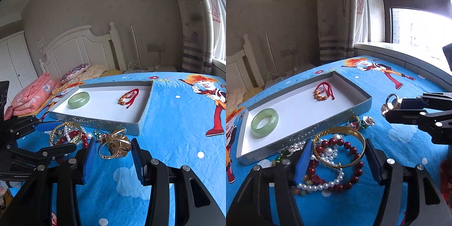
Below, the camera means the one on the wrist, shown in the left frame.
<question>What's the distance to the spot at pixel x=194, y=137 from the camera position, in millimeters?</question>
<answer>Approx. 142 millimeters.</answer>
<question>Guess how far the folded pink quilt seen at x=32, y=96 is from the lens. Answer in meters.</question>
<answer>Approx. 0.893 meters.</answer>
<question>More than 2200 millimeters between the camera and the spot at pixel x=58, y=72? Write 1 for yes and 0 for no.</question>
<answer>0</answer>
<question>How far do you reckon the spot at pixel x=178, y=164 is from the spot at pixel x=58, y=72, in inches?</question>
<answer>Approx. 72.6 inches.</answer>
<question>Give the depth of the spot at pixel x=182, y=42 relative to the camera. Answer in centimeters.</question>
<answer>Approx. 70.5 centimeters.</answer>
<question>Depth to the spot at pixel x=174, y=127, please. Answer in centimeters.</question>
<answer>Approx. 17.3 centimeters.</answer>
